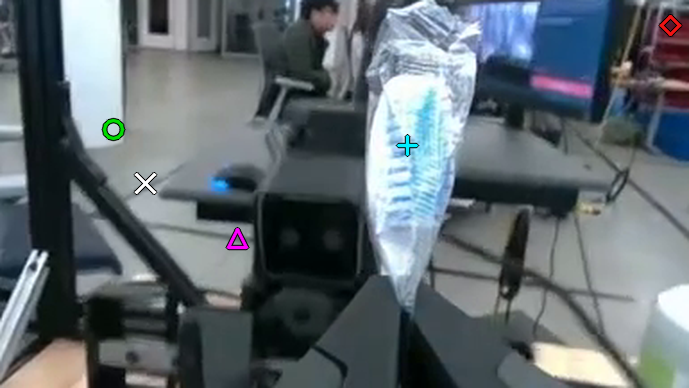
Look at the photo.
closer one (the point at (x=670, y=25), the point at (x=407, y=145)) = The point at (x=407, y=145).
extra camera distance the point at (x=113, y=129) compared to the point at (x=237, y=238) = 4 ft.
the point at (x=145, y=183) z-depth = 12 ft.
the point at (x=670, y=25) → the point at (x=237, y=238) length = 14 ft.
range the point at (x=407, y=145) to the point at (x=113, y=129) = 14 ft.
